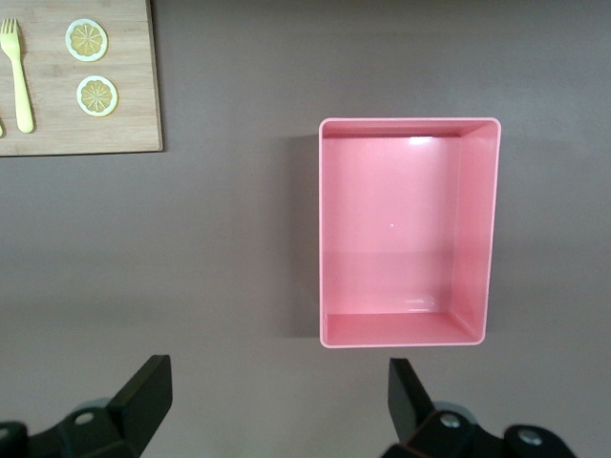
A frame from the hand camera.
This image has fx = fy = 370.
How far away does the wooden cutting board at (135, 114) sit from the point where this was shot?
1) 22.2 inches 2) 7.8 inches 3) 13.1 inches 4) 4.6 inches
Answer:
1
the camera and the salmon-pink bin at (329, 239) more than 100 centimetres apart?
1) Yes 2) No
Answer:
2
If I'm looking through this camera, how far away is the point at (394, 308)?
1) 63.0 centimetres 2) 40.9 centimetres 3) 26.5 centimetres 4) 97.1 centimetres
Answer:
1
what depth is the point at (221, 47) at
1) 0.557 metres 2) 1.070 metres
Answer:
1
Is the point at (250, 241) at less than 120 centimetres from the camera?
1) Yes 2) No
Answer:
1
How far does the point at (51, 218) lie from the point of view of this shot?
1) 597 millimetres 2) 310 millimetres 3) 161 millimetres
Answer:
1
